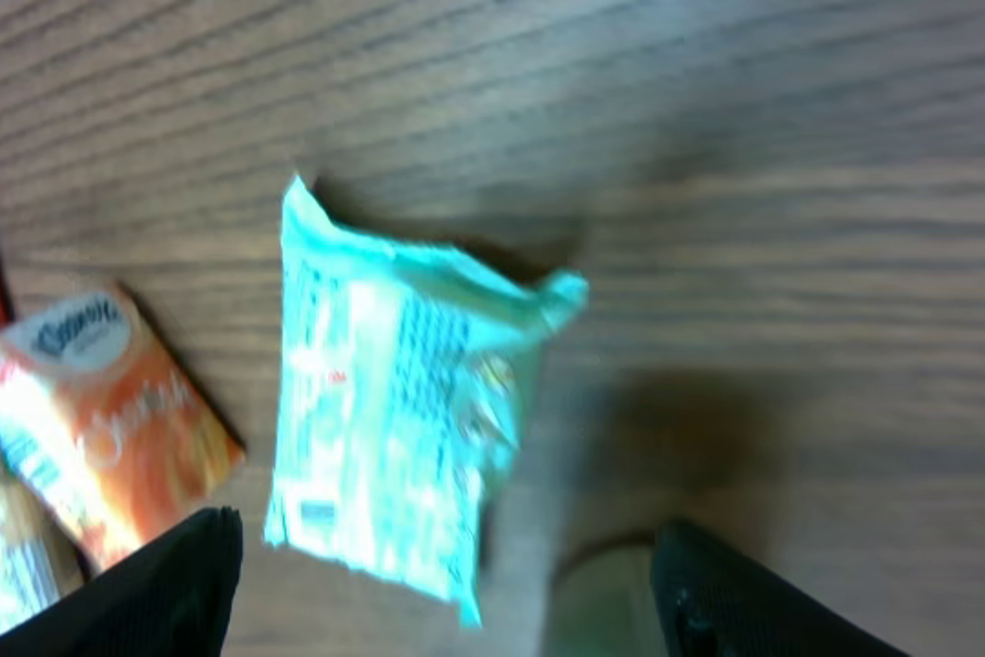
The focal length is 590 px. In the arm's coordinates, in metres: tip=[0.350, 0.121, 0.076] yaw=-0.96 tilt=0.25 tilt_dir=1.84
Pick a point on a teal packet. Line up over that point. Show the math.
Teal packet: pixel (416, 334)
Spot straight below the gripper: (500, 388)
Error right in the picture ≈ -0.021 m
Error up in the picture ≈ 0.014 m
Picture right, in the arm's axes = (cos(yaw), sin(yaw)) = (cos(-0.96), sin(-0.96)) = (0.574, -0.819)
Picture up, in the arm's axes = (-sin(yaw), cos(yaw)) = (0.819, 0.574)
Move = error right · picture right + error up · picture up = -0.021 · (0.574, -0.819) + 0.014 · (0.819, 0.574) = (-0.001, 0.025) m
Goal = tip + move = (0.350, 0.121) + (-0.001, 0.025) = (0.349, 0.146) m
Distance to move = √((-0.001)² + 0.025²) = 0.025 m
Lined up to begin with (within 0.02 m)? 0.025 ≥ 0.02, so no
